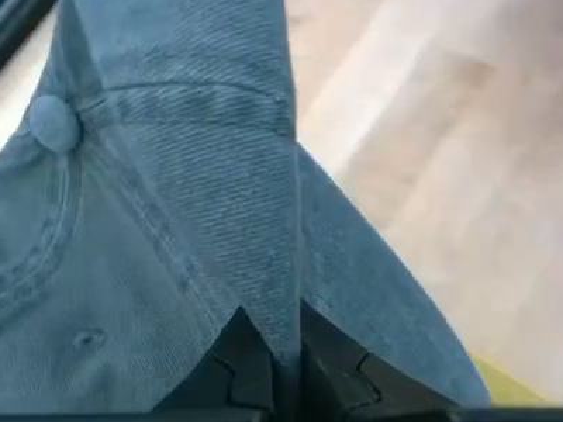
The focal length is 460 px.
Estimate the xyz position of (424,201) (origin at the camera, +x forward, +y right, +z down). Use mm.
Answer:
(337, 100, -6)

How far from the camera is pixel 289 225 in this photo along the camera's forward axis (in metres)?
0.096

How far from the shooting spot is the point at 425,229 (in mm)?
331

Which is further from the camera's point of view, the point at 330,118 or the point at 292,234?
the point at 330,118

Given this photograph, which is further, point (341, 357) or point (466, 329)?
point (466, 329)

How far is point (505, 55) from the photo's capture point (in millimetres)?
370

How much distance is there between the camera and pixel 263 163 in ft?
0.318

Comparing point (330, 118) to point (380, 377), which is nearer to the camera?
point (380, 377)

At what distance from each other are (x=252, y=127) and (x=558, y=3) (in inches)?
15.08

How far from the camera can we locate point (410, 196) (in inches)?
13.35

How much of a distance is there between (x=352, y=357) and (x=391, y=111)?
31.1 cm

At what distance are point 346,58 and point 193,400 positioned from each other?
14.09 inches

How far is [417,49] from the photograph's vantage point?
37.7 centimetres

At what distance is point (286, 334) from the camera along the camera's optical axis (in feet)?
0.278

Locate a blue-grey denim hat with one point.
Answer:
(151, 241)

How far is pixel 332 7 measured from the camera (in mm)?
395

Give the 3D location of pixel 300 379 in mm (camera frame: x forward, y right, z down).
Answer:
(79, 3, 29)

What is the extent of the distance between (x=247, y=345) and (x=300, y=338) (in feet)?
0.034
